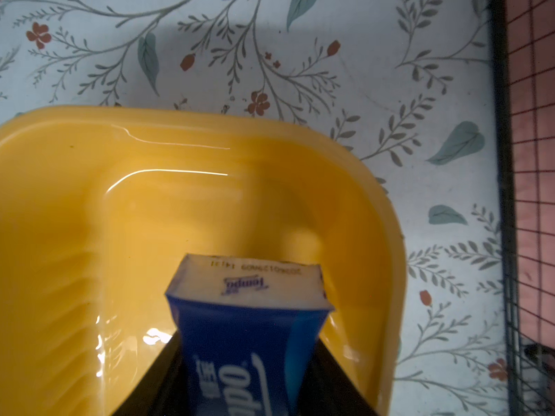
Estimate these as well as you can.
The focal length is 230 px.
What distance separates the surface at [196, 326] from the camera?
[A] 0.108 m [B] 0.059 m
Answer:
B
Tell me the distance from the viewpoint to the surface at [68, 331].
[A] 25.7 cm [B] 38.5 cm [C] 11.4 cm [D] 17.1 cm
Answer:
C
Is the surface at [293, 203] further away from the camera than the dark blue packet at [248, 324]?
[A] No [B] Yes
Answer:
B
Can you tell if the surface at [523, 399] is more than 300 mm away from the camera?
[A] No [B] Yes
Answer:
A
